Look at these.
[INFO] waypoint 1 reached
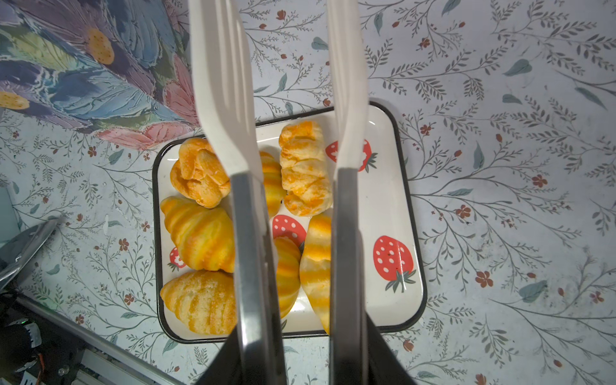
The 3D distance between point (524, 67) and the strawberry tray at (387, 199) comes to 22.9 cm.
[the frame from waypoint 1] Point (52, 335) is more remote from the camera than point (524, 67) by 5.9 cm.
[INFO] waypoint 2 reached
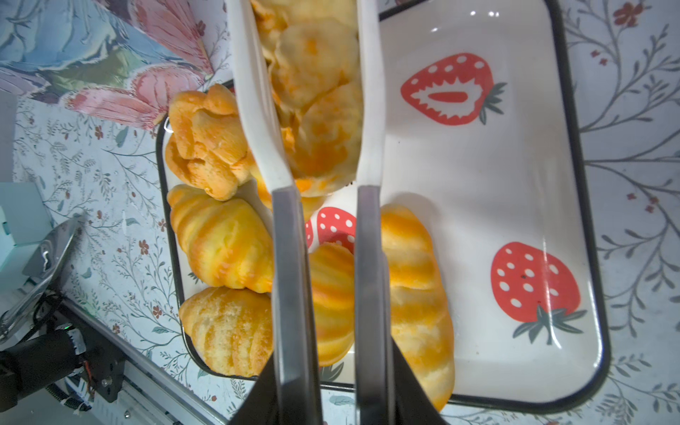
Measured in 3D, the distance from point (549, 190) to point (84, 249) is 54.7 cm.
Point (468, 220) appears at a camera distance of 17.1 cm.
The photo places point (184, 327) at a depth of 22.6 cm.
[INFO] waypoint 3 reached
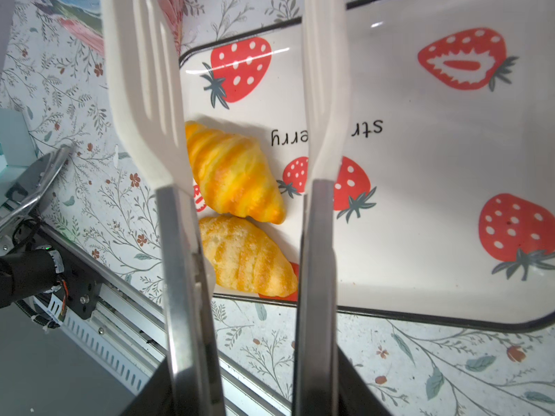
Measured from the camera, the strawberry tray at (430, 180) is 21.8 cm away.
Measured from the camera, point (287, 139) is 24.6 cm away.
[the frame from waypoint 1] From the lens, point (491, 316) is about 24.8 cm away.
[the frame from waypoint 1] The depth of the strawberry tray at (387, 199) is 27.5 cm.
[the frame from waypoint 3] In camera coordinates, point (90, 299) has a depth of 32.2 cm.
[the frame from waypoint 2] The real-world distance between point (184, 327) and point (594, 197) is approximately 33.6 cm.
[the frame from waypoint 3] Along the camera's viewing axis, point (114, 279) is 32.1 cm out.
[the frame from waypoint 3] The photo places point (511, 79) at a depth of 19.9 cm.
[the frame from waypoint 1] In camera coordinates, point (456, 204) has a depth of 26.5 cm.
